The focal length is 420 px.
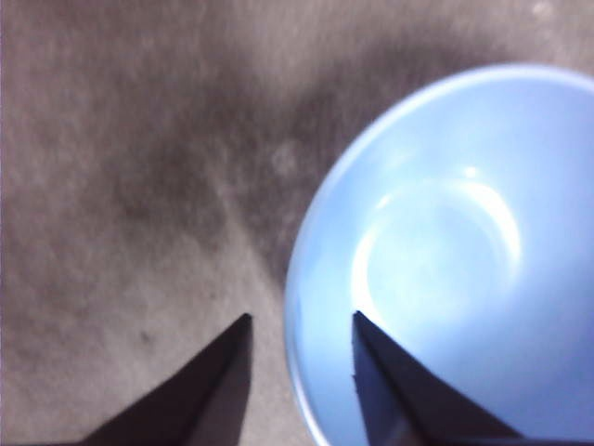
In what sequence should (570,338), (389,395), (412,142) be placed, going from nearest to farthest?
(389,395) < (412,142) < (570,338)

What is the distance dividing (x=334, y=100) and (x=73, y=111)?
0.094 m

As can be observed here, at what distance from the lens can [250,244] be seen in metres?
0.162

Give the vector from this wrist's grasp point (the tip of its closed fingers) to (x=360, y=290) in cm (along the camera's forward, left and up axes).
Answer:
(3.7, -2.0, 0.4)

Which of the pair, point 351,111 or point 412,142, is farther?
point 351,111

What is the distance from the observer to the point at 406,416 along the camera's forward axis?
0.245 feet

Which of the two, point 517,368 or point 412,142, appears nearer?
point 412,142

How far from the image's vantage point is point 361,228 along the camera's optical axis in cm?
15.6

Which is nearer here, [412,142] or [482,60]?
[412,142]

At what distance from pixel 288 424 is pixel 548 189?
5.25 inches

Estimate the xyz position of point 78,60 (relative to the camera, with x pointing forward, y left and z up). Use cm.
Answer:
(14.8, 7.9, 5.7)

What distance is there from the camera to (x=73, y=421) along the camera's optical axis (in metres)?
0.156

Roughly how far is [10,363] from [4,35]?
0.377ft

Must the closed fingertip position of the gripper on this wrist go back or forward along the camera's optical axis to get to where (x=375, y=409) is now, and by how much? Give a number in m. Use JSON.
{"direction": "back", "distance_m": 0.027}

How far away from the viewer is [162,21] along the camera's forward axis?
0.496 feet

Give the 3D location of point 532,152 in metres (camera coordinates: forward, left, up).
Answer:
(0.145, -0.078, 0.024)

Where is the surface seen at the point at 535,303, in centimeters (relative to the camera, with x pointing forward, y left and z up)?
(16.3, -8.9, -3.1)

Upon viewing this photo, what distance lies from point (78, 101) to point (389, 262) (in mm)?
126

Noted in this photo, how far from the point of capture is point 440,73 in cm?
16.8

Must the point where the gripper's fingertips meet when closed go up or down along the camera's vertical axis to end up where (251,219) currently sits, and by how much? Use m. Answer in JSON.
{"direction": "up", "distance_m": 0.031}

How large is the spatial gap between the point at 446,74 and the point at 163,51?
109mm

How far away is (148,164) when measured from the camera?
0.154 m

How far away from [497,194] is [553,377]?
0.229 ft

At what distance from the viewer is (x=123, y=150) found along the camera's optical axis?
152 millimetres

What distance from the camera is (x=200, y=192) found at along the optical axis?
15.8cm

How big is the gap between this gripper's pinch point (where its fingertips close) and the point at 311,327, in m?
0.010

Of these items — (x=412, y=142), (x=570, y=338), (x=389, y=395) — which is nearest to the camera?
(x=389, y=395)
